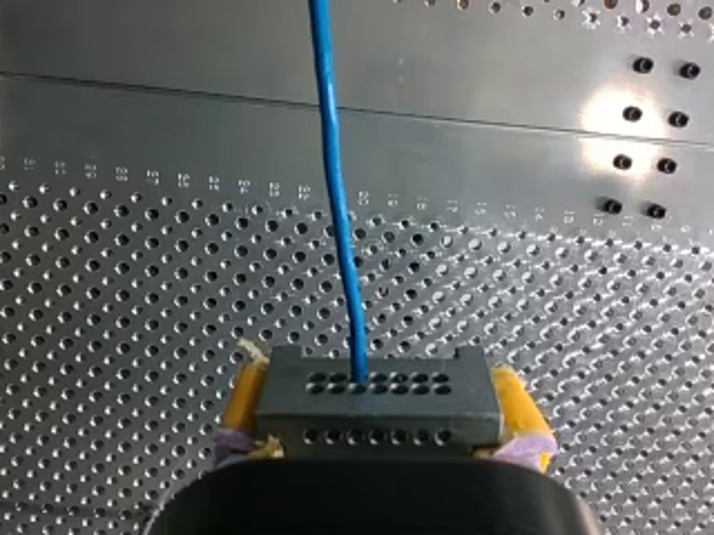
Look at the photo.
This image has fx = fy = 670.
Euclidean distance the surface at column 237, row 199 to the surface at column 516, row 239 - 19.1 centimeters.
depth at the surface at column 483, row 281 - 46.7 centimeters.
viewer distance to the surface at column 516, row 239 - 45.8 centimeters.
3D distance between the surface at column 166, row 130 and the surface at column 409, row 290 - 19.4 centimeters.
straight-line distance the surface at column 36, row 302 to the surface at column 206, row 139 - 16.8 centimeters.
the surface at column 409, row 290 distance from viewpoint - 47.3 centimeters.
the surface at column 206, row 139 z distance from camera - 44.1 centimeters.
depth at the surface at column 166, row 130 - 44.0 centimeters.
